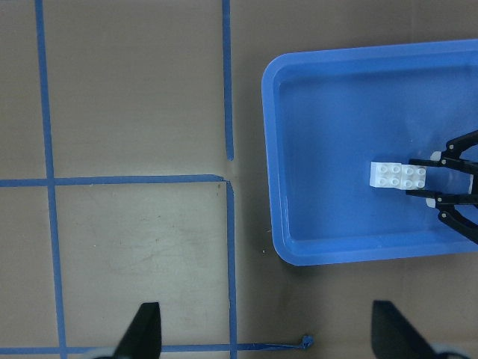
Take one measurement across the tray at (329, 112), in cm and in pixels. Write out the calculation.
Real size ~ 26.5 cm
Edge pixels: (368, 47), (384, 258)
Apparent size = sqrt((384 - 368)**2 + (258 - 47)**2) = 212 px
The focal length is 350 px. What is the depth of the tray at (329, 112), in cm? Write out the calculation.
Depth = focal length * real size / apparent size = 350 * 26.5 / 212 = 43.8 cm
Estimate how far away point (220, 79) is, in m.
0.454
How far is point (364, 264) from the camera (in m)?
0.478
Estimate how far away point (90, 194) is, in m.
0.471
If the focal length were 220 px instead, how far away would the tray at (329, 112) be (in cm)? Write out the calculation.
Depth = focal length * real size / apparent size = 220 * 26.5 / 212 = 27.5 cm
